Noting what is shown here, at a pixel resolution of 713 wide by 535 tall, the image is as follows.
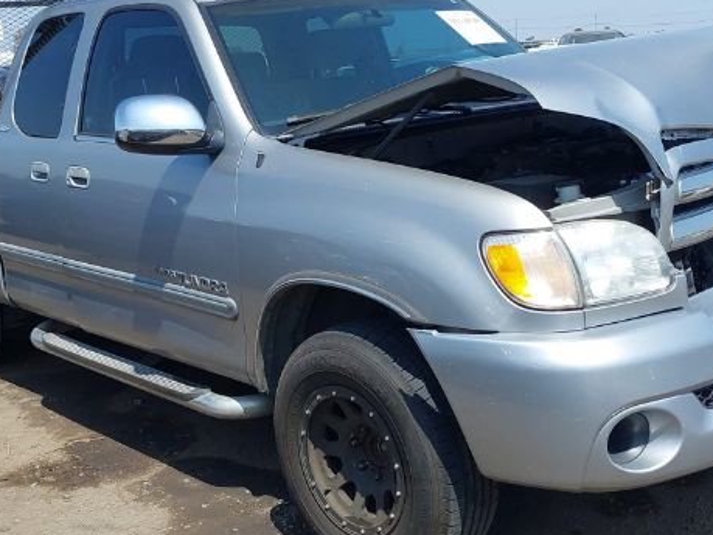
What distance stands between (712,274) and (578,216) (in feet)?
2.34

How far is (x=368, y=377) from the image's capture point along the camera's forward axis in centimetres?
326

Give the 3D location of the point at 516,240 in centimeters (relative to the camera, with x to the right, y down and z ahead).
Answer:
(44, -8, 299)

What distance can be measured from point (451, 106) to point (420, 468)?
1.48m

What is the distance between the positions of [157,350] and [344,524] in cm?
123

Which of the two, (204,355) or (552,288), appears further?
(204,355)

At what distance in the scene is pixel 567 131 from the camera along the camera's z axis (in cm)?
407

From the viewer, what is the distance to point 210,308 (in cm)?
392

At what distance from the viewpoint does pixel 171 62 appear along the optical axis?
14.1ft

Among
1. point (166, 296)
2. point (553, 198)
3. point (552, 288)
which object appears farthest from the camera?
point (166, 296)

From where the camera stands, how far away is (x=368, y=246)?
3.25m

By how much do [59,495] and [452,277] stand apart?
2299 millimetres

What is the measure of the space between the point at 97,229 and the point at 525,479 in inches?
87.4

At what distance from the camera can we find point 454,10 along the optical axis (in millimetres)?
5030

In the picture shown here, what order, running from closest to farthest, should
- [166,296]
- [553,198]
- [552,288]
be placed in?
[552,288] → [553,198] → [166,296]

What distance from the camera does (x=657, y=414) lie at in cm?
297

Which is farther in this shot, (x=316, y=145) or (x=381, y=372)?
(x=316, y=145)

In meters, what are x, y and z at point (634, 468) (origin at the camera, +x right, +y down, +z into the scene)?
(0.77, 0.56, 2.99)

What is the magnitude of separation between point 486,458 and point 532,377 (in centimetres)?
31

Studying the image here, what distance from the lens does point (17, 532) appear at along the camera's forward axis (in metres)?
4.19

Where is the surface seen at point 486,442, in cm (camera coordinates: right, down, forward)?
(37, 49, 304)

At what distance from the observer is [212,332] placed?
3.97m
